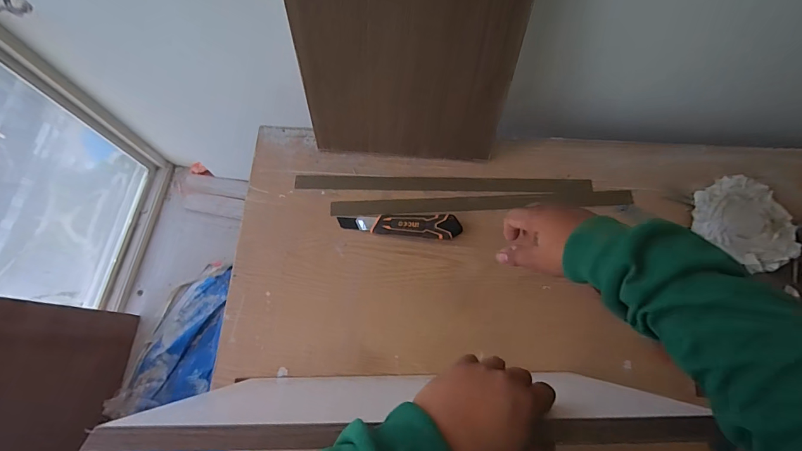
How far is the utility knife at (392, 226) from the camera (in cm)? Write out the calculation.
Edges: (340, 226), (462, 226)
Physical size across the view ≈ 23.1 cm
Size in pixels = 462 - 340 = 122 px
Focal length ≈ 380 px
Distance = focal length · physical size / size in pixels = 380 · 23.1 / 122 = 72.0 cm
